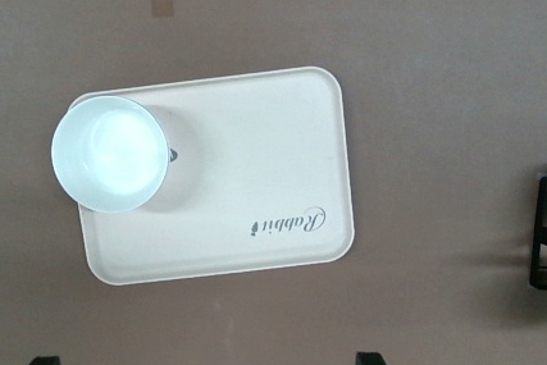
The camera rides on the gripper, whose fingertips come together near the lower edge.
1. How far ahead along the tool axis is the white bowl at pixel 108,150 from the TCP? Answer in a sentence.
The gripper's remaining advance to be level with the white bowl at pixel 108,150 is 38.2cm.
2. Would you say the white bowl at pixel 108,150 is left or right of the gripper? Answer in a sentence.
Aligning the TCP with the white bowl at pixel 108,150 requires a shift to the left.
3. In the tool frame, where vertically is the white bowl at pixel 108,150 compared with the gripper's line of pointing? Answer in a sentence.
In the wrist camera image, the vertical offset of the white bowl at pixel 108,150 from the gripper's pointing line is 5.7cm up.
